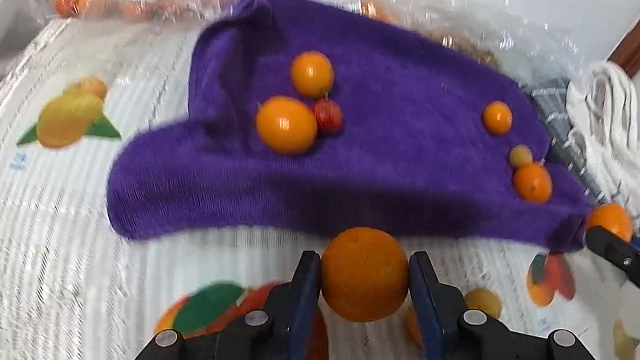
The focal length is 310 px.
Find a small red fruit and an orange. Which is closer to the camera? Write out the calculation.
Small red fruit: pixel (329, 116), depth ~ 18.8 cm
Orange: pixel (364, 266), depth ~ 10.7 cm
Compare the depths: 10.7 < 18.8
Closer: orange
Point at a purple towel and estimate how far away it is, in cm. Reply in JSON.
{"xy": [414, 163], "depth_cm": 22.0}
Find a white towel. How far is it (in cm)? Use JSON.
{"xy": [602, 96], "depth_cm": 35.6}
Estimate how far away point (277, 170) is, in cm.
13.1
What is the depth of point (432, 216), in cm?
17.1
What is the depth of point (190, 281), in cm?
12.0
